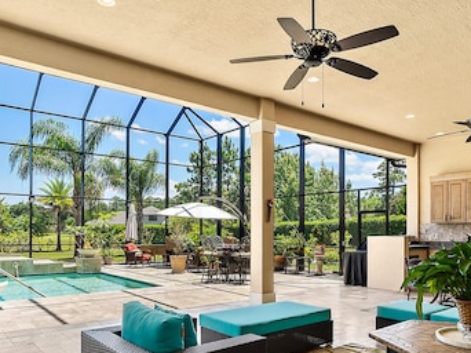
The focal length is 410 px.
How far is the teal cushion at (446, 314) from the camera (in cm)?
364.5
